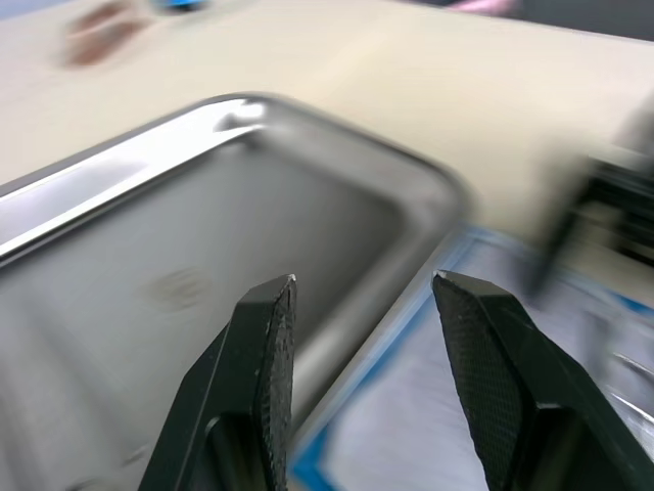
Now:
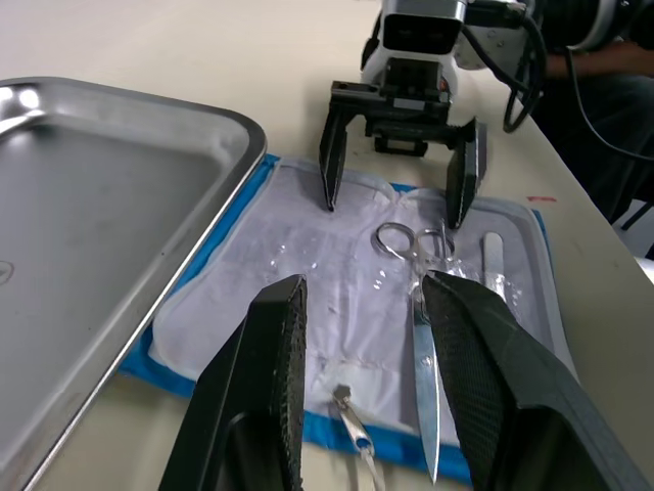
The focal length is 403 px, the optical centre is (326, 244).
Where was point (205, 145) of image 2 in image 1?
[402, 196]
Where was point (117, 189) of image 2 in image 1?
[307, 225]
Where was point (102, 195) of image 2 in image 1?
[293, 229]
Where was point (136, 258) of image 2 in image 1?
[316, 314]
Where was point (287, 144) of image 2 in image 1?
[489, 211]
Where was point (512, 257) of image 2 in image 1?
out of view
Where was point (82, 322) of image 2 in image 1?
hidden
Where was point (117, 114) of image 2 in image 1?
[320, 143]
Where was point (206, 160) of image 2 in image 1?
[401, 212]
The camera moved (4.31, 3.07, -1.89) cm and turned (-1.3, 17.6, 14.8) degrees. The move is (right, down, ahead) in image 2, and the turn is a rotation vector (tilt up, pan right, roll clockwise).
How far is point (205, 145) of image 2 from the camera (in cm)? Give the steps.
In image 1: (402, 196)
Lens distortion: small
With the camera's turn undone = (402, 196) rotated by (1.3, -17.6, -14.8) degrees = (263, 185)
Parallax in x = 263 - 205 = 58 px
Pixels from centre = 263 - 326 = -63 px
Depth = (focal length × move right - pixels from centre × move ahead) / parallax = (403 × 4.31 - (-63) × (-1.89)) / 58 = (1736.93 - 119.07) / 58 = 1617.86 / 58 = 27.9 cm
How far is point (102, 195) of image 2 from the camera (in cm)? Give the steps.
In image 1: (293, 229)
Lens distortion: small
With the camera's turn undone = (293, 229) rotated by (1.3, -17.6, -14.8) degrees = (158, 245)
Parallax in x = 158 - 102 = 56 px
Pixels from centre = 158 - 326 = -168 px
Depth = (focal length × move right - pixels from centre × move ahead) / parallax = (403 × 4.31 - (-168) × (-1.89)) / 56 = (1736.93 - 317.52) / 56 = 1419.41 / 56 = 25.3 cm
